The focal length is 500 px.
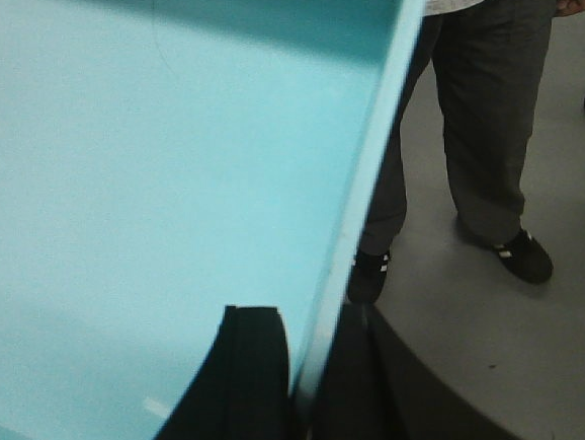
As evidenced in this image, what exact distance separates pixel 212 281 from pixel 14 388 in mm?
97

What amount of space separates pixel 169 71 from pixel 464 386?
1104 mm

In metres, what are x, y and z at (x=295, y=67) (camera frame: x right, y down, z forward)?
(0.001, -0.063, 0.204)

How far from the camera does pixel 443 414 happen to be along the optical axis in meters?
0.075

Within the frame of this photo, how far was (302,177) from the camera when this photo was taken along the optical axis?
20.3 cm

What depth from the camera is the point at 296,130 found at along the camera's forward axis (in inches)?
8.02

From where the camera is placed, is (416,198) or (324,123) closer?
(324,123)

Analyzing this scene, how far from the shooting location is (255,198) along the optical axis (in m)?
0.205

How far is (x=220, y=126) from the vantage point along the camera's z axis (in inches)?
8.18

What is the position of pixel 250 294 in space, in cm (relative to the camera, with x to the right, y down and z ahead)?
(-1.7, 3.0, 20.3)

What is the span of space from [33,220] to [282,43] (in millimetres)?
131

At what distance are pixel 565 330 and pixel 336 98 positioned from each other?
3.900 feet

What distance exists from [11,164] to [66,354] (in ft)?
0.281

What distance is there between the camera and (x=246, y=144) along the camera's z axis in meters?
0.206

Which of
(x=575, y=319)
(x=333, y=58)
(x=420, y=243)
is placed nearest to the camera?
(x=333, y=58)

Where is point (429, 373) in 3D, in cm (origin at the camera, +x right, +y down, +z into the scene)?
(2.4, 2.7, 8.8)

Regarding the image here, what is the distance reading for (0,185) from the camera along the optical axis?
220mm

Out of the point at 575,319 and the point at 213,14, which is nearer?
the point at 213,14

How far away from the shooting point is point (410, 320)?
1.247m

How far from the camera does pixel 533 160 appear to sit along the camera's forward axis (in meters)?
1.447

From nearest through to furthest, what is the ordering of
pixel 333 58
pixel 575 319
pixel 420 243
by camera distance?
1. pixel 333 58
2. pixel 575 319
3. pixel 420 243

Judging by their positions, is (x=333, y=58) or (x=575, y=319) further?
(x=575, y=319)

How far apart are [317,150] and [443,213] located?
1289 millimetres
